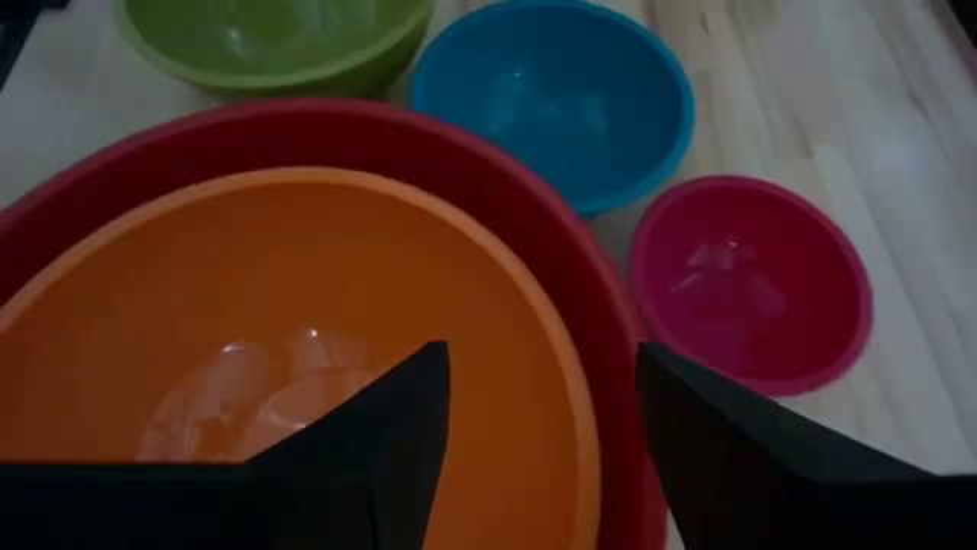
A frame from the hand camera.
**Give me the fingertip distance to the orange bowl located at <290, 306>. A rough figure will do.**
6 inches.

